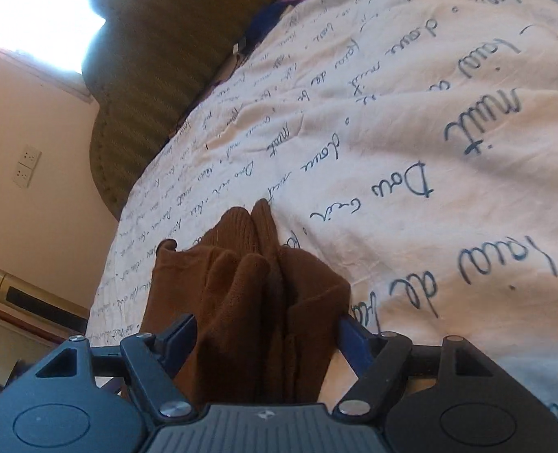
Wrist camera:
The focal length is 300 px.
Is the camera closer to the gold cylinder seen at (22, 293) than to the sheet seen at (413, 146)? Format: JSON
Answer: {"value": false}
Is the distance from the camera to the ribbed olive headboard seen at (156, 69) smaller than the distance from the camera to pixel (252, 23)? Format: JSON
Answer: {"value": false}
Distance from camera to pixel (333, 146): does it exceed 30 centimetres? Format: JSON
Answer: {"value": false}
Now find how far the wall socket seen at (30, 163) is from the ribbed olive headboard seen at (156, 69). I need it in centimetres. Format: JSON
Answer: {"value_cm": 67.5}
Let me know the depth of the wall socket seen at (30, 163). I need it in centimetres. Format: JSON
Answer: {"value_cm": 96.1}
